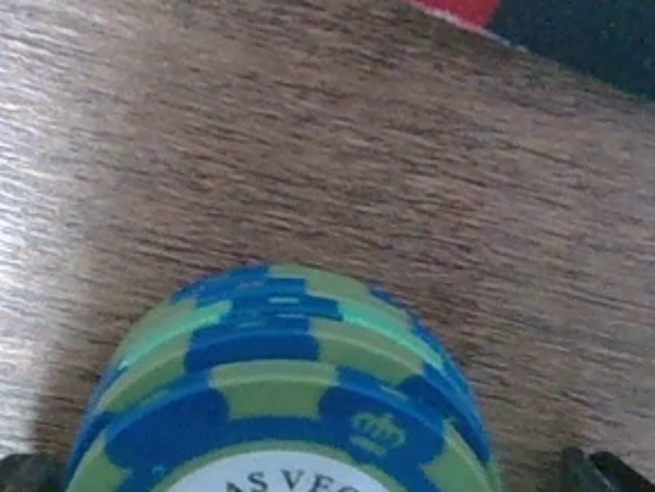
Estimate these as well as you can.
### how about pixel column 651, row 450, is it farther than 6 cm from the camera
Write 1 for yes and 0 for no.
1

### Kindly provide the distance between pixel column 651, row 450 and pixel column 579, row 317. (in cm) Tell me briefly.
The distance is about 1.9 cm.

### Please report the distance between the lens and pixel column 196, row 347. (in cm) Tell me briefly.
7.5 cm.

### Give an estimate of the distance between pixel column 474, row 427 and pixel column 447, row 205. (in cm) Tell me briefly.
Looks like 2.2 cm.

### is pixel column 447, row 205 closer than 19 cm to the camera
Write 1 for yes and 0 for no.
1

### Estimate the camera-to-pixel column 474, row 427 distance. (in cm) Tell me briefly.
Pixel column 474, row 427 sits about 7.8 cm away.

